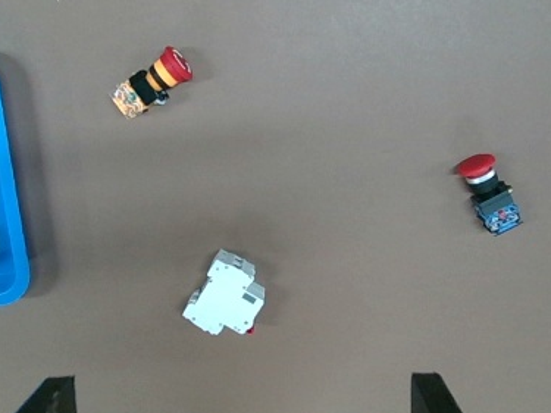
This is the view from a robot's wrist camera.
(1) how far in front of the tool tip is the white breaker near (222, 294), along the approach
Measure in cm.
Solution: 41.3 cm
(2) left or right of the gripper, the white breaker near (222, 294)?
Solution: left
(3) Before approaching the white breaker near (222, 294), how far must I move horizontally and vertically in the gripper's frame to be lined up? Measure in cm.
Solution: left 4.6 cm / down 10.8 cm
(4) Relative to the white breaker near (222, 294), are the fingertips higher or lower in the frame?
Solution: lower
